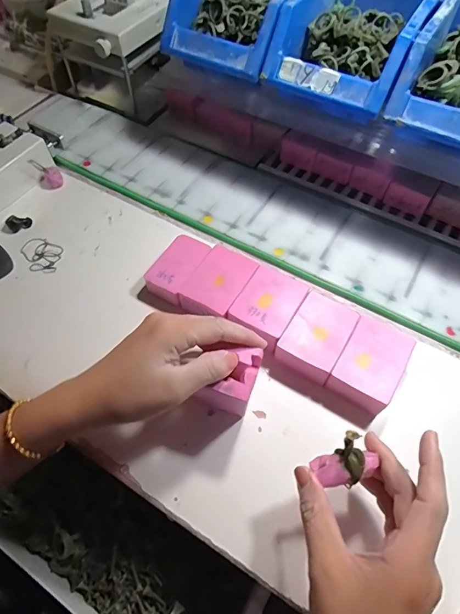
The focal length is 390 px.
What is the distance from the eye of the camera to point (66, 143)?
527 mm

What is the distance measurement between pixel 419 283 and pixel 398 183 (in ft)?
0.427

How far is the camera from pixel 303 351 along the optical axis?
1.140 feet

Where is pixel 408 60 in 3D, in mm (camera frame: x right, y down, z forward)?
(153, -211, 332)

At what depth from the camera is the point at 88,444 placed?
33.9 cm

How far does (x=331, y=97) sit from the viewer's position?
0.366 metres

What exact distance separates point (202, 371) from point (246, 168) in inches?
13.11

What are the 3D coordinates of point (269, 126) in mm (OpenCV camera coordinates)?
(53, -242, 521)

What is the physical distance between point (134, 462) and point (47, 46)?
610 mm

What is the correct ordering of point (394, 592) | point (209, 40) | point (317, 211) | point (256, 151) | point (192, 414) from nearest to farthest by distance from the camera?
point (394, 592) < point (192, 414) < point (209, 40) < point (317, 211) < point (256, 151)

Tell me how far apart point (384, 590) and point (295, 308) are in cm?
21.9

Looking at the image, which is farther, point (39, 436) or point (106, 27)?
point (106, 27)

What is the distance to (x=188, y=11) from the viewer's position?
41.5cm

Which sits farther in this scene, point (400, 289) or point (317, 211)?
point (317, 211)

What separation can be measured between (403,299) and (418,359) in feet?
0.211

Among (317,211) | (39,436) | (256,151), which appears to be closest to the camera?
(39,436)

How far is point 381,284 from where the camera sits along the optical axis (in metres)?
0.410

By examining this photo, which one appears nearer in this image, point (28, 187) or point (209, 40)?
point (209, 40)

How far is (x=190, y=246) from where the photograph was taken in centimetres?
41.0

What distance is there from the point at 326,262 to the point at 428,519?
26.6cm

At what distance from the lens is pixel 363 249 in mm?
436

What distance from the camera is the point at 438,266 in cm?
42.7

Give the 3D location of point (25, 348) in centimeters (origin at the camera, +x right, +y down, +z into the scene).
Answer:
(-20.5, 4.2, 38.9)
